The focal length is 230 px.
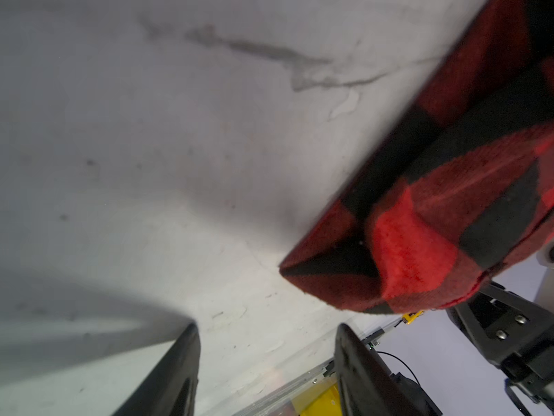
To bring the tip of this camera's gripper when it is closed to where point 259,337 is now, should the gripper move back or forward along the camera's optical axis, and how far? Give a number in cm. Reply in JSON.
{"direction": "forward", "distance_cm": 5.0}

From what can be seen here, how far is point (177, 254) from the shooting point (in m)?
0.066

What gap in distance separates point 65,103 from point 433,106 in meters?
0.092

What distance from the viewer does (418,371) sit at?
69.6 cm

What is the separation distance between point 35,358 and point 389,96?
12.0 centimetres

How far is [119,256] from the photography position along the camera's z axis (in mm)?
56

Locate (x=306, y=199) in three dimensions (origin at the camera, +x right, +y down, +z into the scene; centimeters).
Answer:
(1.0, -0.3, 8.3)

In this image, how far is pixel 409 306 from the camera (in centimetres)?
10.3

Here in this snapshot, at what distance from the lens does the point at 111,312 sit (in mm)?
66

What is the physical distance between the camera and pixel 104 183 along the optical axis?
0.044 m

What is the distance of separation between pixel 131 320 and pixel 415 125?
108 mm

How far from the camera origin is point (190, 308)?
0.283 feet

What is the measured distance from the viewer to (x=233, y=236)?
75 mm

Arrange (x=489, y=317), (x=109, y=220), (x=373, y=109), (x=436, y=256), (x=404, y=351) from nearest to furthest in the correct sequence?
(x=109, y=220) < (x=373, y=109) < (x=436, y=256) < (x=489, y=317) < (x=404, y=351)

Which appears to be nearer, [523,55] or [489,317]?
[523,55]

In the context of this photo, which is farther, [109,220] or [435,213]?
[435,213]

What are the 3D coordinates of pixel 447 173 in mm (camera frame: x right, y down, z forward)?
(52, -10, 73)

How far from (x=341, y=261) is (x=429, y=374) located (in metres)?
0.824

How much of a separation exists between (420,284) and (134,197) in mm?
102

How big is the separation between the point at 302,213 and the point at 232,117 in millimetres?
46

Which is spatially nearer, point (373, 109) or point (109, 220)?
point (109, 220)

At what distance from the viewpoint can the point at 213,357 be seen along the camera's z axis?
0.126m

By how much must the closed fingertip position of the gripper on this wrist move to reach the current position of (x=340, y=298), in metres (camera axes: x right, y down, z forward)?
(0.029, -0.015, 0.002)

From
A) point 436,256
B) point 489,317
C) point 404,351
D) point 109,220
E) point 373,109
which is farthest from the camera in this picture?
point 404,351

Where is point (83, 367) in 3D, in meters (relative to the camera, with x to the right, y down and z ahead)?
(-0.063, 0.048, 0.074)

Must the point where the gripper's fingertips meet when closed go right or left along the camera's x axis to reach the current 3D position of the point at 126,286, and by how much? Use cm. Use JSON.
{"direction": "left", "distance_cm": 3.8}

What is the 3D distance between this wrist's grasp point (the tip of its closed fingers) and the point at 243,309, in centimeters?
2.0
